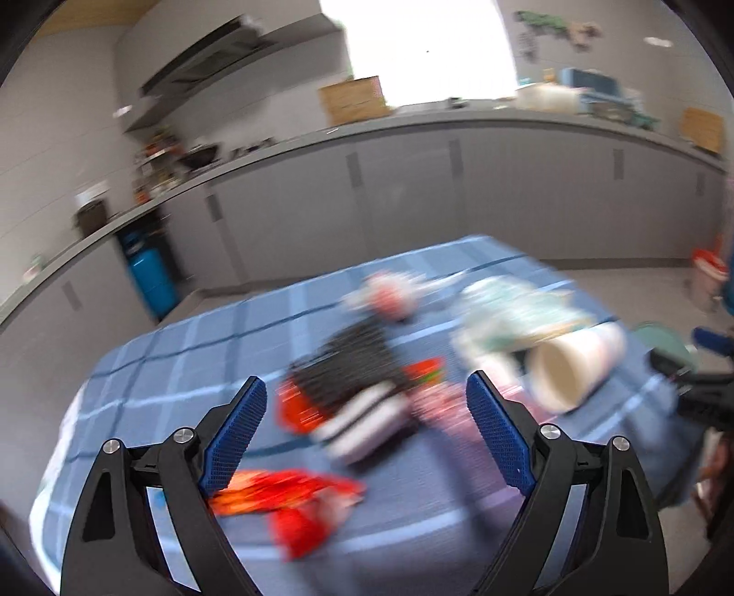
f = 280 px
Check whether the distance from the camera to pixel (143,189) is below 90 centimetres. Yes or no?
no

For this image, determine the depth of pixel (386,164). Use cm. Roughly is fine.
Measured from the camera, pixel (386,164) is 108 centimetres away.

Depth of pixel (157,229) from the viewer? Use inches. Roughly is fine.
From the lens, pixel (157,229) is about 58 inches away.

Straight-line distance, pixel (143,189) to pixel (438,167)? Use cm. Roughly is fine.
Pixel (143,189) and pixel (438,167) are 210 centimetres apart.

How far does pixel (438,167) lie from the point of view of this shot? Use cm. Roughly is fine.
From the viewpoint of this photo, pixel (438,167) is 104 centimetres away.

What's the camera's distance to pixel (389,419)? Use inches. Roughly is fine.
The depth of pixel (389,419) is 7 inches.

